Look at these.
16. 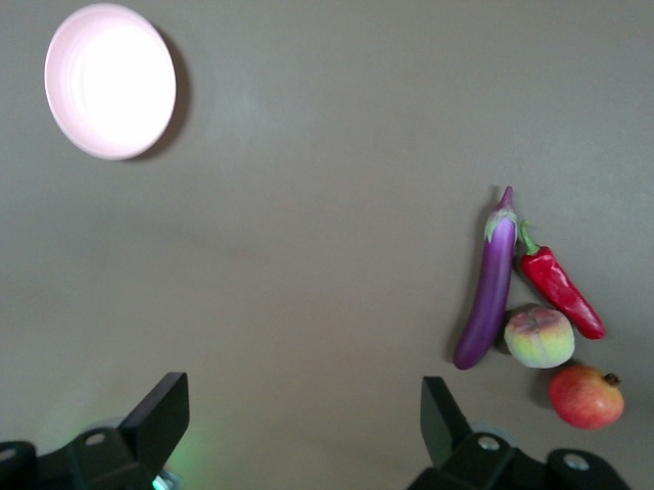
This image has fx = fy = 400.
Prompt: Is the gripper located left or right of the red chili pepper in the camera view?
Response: Left

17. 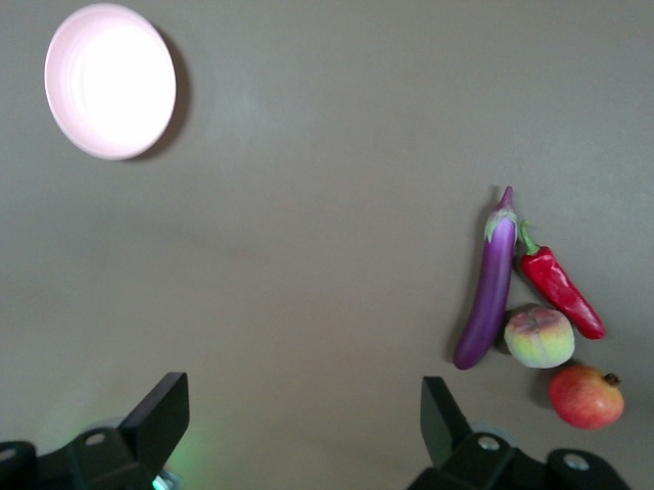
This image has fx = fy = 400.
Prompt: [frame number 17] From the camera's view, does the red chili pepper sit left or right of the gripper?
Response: Right

